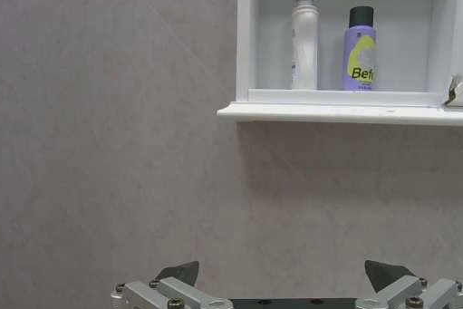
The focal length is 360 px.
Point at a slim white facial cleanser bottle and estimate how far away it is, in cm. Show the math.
Location: (305, 14)
Edges: (293, 37), (317, 38)
Span in the image = √((317 - 293)² + (38 - 37)²) = 24 px
Real span ≈ 3.5 cm
Distance from the camera = focal length × real span / span in the image = 360 × 3.5 / 24 = 52.5 cm
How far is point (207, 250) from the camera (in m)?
0.636
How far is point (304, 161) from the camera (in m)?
0.587
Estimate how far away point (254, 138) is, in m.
0.594
